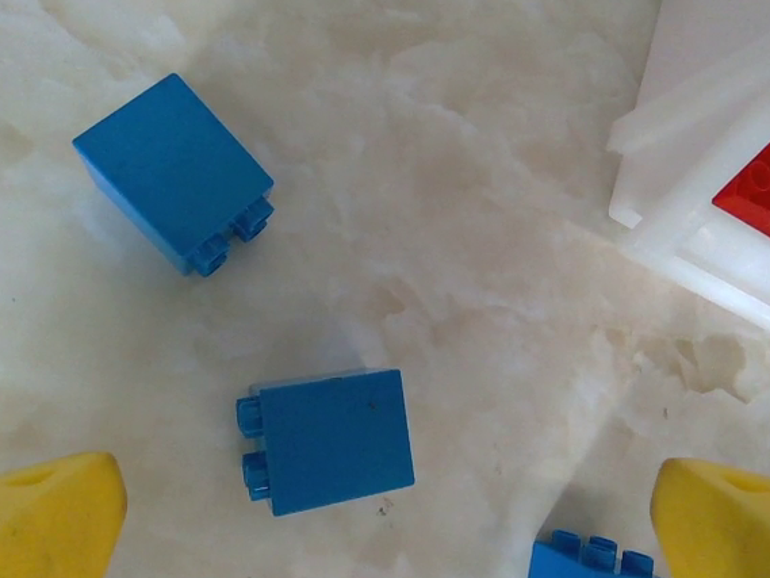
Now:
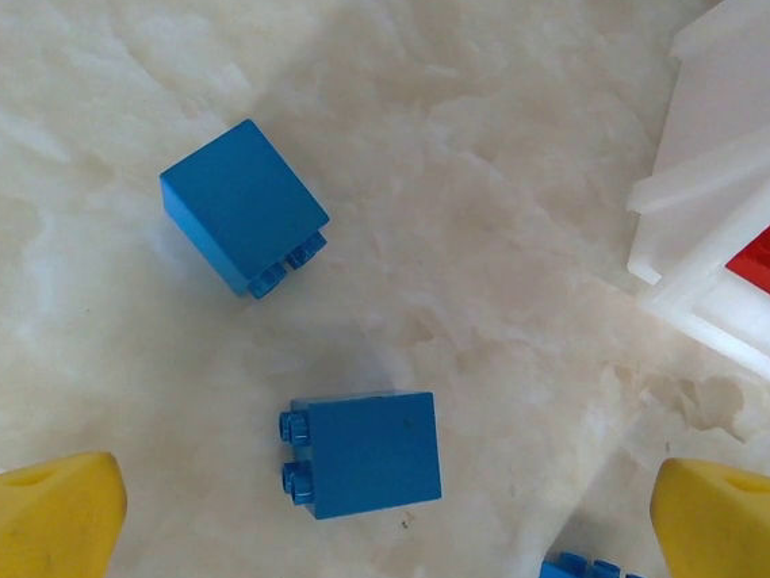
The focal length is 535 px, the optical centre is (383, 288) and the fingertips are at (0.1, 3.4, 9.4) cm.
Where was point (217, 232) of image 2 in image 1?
[142, 203]
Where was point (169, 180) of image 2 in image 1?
[84, 146]
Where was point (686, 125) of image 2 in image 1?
[670, 55]
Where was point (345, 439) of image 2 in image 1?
[303, 426]
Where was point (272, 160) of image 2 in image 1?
[203, 118]
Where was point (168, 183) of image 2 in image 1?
[83, 149]
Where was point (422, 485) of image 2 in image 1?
[392, 471]
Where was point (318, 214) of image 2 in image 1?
[261, 178]
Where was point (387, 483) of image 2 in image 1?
[352, 472]
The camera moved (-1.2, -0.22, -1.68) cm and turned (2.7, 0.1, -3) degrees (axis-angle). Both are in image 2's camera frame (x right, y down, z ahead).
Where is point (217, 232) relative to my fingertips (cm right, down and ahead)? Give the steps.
Same point in image 1: (142, 203)
Lens distortion: small
Without the rotation = (142, 203) rotated by (-2.7, -0.1, 3) degrees = (147, 216)
Parallax in x = 147 − 217 = -70 px
Pixels from centre = 147 − 383 = -236 px
Depth = (focal length × move right − pixels from centre × move ahead) ÷ parallax = (535 × (-1.2) − (-236) × (-1.68)) ÷ (-70) = (-642 − 396.48) ÷ (-70) = -1038.48 ÷ (-70) = 14.8 cm
Right of the camera = (x − centre x) × depth ÷ focal length = (217 − 383) × 14.8 ÷ 535 = -4.6 cm
Down from the camera = (y − centre y) × depth ÷ focal length = (232 − 288) × 14.8 ÷ 535 = -1.5 cm
From the fingertips = (right, down, depth) − fingertips = (-4.6, -1.5, 14.8) − (0.1, 3.4, 9.4) = (-4.7, -4.9, 5.4) cm
Between the fingers? no
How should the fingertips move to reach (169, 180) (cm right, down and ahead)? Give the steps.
Same point in image 1: (84, 146)
Lens distortion: small
Without the rotation = (84, 146) rotated by (-2.7, -0.1, 3) degrees = (93, 157)
Parallax in x = 93 − 169 = -76 px
Pixels from centre = 93 − 383 = -290 px
Depth = (focal length × move right − pixels from centre × move ahead) ÷ parallax = (535 × (-1.2) − (-290) × (-1.68)) ÷ (-76) = (-642 − 487.2) ÷ (-76) = -1129.2 ÷ (-76) = 14.9 cm
Right of the camera = (x − centre x) × depth ÷ focal length = (169 − 383) × 14.9 ÷ 535 = -6.0 cm
Down from the camera = (y − centre y) × depth ÷ focal length = (180 − 288) × 14.9 ÷ 535 = -3.0 cm
From the fingertips = (right, down, depth) − fingertips = (-6.0, -3.0, 14.9) − (0.1, 3.4, 9.4) = (-6.1, -6.4, 5.5) cm
Between the fingers? no
